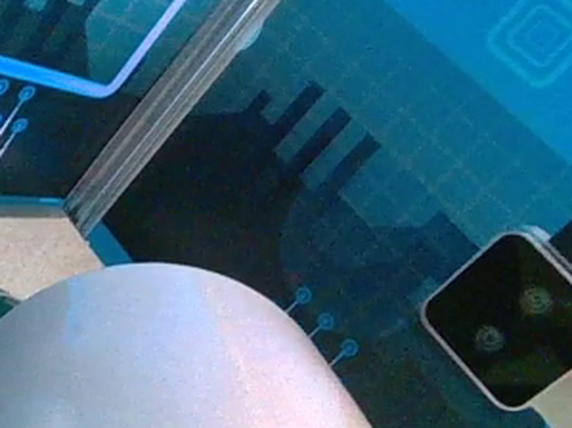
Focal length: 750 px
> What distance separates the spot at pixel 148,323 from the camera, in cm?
It's 10.8 cm away.
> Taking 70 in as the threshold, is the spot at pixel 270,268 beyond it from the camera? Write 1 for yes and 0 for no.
0
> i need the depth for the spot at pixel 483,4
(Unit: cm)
That's 74.8 cm.
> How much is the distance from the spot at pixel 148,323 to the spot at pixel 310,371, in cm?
roughly 2.5 cm
